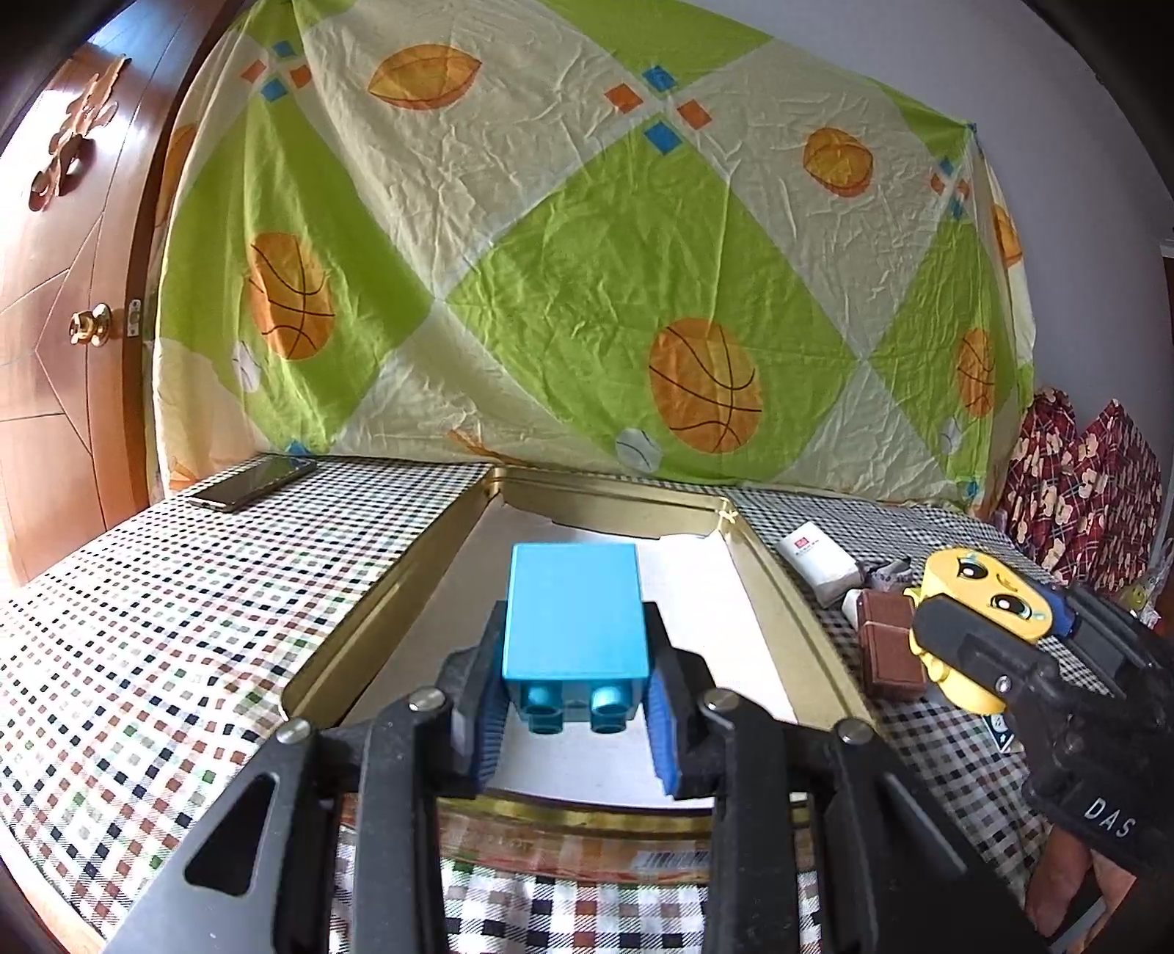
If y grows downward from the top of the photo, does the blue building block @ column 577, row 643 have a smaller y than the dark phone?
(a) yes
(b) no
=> (b)
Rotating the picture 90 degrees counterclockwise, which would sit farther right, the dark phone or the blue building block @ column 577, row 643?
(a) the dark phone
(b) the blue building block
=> (b)
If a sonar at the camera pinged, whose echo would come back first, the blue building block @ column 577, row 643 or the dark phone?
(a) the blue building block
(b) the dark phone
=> (a)
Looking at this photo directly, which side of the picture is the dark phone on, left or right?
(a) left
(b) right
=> (a)
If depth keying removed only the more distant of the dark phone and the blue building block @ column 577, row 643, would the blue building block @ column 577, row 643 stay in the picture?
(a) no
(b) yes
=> (b)
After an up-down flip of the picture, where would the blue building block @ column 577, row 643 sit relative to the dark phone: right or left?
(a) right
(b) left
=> (a)
